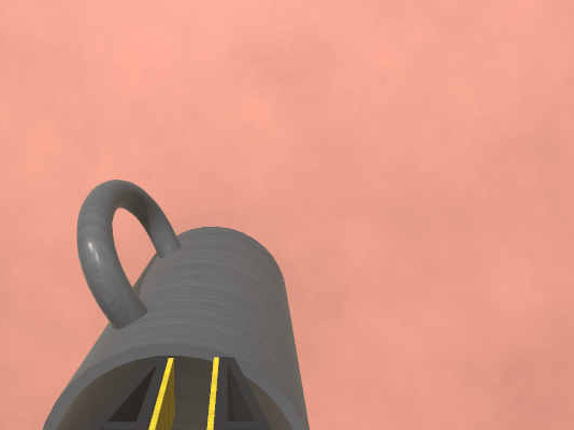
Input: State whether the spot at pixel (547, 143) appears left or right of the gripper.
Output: Right
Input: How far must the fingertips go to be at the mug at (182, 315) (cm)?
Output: 2.0 cm
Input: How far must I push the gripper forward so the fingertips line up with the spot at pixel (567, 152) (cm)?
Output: 10.9 cm
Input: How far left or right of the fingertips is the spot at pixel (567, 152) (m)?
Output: Right 0.154 m
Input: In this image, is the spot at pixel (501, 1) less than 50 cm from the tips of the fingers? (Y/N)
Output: Y
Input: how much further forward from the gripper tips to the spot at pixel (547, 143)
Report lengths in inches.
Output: 4.3 in
